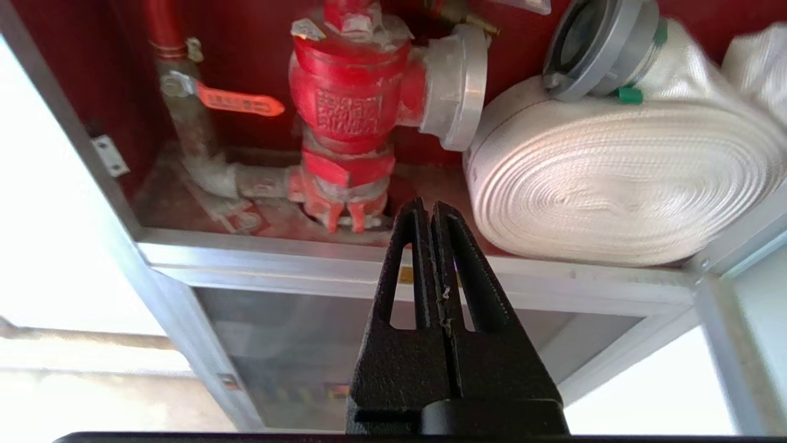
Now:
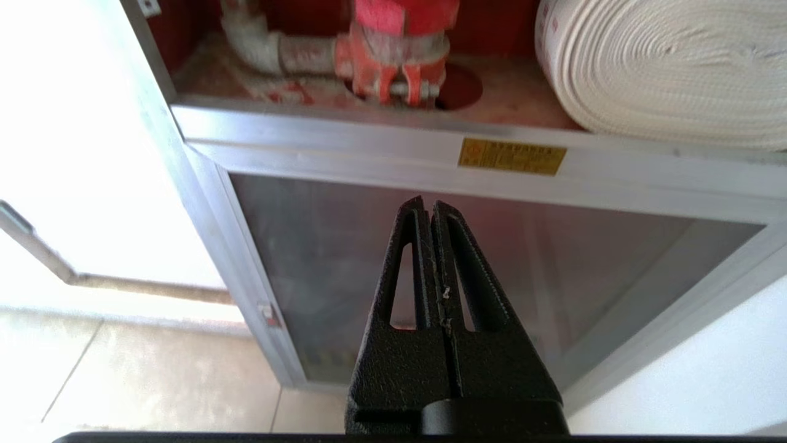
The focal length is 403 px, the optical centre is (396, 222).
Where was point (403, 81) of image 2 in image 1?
[349, 216]
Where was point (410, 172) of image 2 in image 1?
[357, 287]
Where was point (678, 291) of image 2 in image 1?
[588, 355]
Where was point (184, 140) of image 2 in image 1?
[149, 265]
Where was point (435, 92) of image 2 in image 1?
[377, 223]
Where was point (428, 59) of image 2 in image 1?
[370, 196]
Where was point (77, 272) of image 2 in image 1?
[18, 326]
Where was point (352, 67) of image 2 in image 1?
[304, 197]
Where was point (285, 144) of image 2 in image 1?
[244, 268]
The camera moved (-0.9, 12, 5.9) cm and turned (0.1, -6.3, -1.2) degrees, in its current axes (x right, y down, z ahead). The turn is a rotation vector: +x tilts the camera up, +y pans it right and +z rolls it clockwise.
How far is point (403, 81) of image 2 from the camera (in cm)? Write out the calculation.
Match in image 1: (349, 216)
Lens distortion: small
Corrected for the turn = (349, 216) rotated by (-0.1, 6.3, 1.2) degrees = (394, 216)
Parallax in y = 216 − 81 = 135 px
Pixels from centre = 216 − 222 = -6 px
Depth = (focal length × move down − pixels from centre × move ahead) / parallax = (403 × 12 − (-6) × 5.9) / 135 = (4836 − (-35.4)) / 135 = 4871.4 / 135 = 36.1 cm
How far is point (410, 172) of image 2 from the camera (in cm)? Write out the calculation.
Match in image 1: (357, 287)
Lens distortion: small
Corrected for the turn = (357, 287) rotated by (-0.1, 6.3, 1.2) degrees = (400, 287)
Parallax in y = 287 − 172 = 115 px
Pixels from centre = 287 − 222 = 65 px
Depth = (focal length × move down − pixels from centre × move ahead) / parallax = (403 × 12 − 65 × 5.9) / 115 = (4836 − 383.5) / 115 = 4452.5 / 115 = 38.7 cm
